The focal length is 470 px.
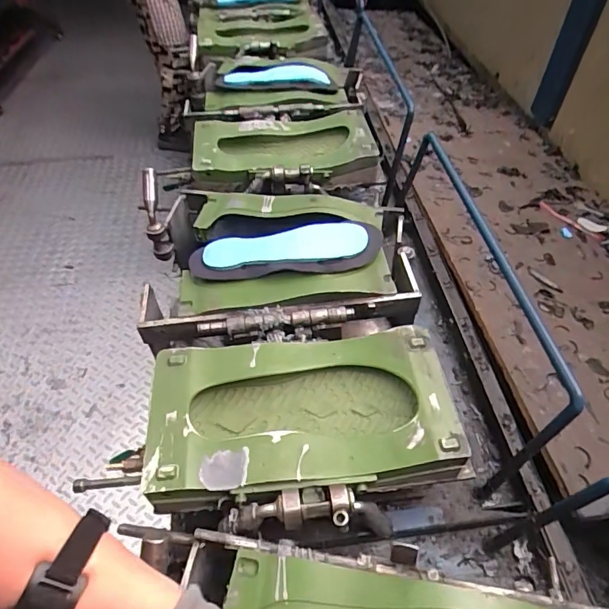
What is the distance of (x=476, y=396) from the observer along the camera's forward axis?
748 mm

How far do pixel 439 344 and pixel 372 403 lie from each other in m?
0.28

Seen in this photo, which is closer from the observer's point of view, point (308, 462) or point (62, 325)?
point (308, 462)

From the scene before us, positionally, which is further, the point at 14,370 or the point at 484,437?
the point at 14,370

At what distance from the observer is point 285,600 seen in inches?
17.21

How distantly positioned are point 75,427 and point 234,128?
1.04 metres

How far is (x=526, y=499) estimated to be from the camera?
63.3 centimetres

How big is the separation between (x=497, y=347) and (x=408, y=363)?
29.2cm

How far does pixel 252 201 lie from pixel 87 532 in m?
0.60

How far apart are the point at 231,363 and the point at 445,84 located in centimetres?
156.9

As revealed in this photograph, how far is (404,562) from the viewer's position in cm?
45.5

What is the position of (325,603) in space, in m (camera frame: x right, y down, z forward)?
(0.020, 0.279, 0.435)

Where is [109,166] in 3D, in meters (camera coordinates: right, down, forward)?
(-0.942, -0.668, 2.253)

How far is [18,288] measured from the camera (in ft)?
5.87

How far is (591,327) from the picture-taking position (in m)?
0.85

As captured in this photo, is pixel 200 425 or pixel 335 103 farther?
pixel 335 103

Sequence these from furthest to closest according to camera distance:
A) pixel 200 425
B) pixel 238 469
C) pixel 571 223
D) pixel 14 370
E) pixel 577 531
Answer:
pixel 14 370, pixel 577 531, pixel 571 223, pixel 200 425, pixel 238 469

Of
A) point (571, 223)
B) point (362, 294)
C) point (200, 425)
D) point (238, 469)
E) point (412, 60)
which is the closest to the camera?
point (238, 469)

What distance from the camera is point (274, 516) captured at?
0.47 meters

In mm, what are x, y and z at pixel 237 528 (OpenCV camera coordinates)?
(-71, 237, 491)

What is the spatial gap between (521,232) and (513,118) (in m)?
0.65

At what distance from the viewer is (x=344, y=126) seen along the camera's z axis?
972mm

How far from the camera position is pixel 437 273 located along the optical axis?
3.006ft
